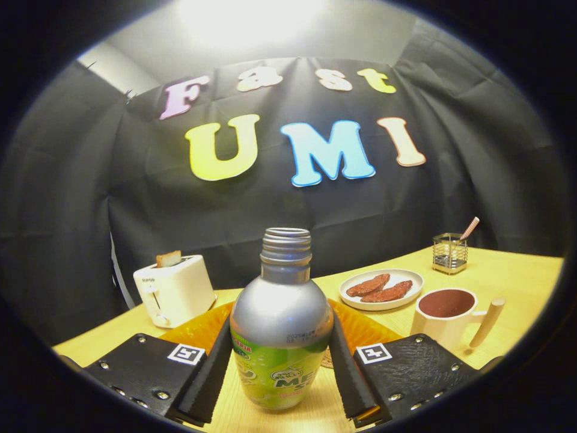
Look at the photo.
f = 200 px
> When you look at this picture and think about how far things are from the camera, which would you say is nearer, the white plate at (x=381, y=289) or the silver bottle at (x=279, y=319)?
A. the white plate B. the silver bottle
B.
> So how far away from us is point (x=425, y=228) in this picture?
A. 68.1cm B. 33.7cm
A.
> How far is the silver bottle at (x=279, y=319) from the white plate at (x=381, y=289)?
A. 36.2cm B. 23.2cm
A.
